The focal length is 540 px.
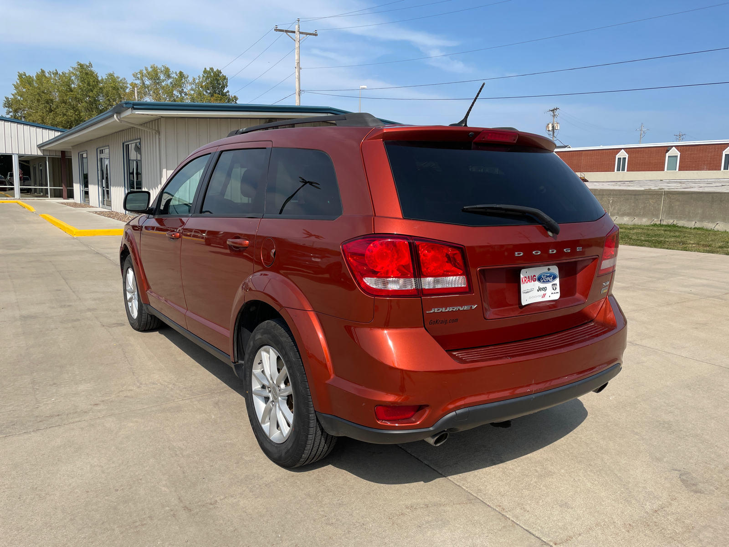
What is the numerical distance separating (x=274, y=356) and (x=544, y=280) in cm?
144

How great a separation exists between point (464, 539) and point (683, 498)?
1196 mm

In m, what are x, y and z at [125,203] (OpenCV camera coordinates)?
(-2.13, -0.62, 4.84)

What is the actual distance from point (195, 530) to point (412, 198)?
5.72ft

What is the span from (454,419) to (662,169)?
53.2 m

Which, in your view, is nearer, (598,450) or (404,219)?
(404,219)

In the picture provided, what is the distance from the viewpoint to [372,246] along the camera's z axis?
2.30 metres

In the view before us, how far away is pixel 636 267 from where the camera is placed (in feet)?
33.8

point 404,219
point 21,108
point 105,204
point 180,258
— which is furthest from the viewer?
point 21,108

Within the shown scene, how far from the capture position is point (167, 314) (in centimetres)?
447

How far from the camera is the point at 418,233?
229 cm

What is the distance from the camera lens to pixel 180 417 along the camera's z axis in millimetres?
3506

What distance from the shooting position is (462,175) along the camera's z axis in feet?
8.41

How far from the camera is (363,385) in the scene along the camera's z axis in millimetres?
2344

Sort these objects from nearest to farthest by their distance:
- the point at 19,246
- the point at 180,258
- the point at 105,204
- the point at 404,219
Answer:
the point at 404,219, the point at 180,258, the point at 19,246, the point at 105,204

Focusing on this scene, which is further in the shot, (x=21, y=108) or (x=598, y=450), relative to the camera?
(x=21, y=108)

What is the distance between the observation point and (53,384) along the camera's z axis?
404cm

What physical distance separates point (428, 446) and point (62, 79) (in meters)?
66.8

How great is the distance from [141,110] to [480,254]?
14243 millimetres

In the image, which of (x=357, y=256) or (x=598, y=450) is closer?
(x=357, y=256)

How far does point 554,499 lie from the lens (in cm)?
267

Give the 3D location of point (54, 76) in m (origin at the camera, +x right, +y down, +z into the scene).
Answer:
(-33.25, -21.11, 58.44)

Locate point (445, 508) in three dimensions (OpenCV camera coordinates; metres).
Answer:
(0.38, 1.11, 2.58)
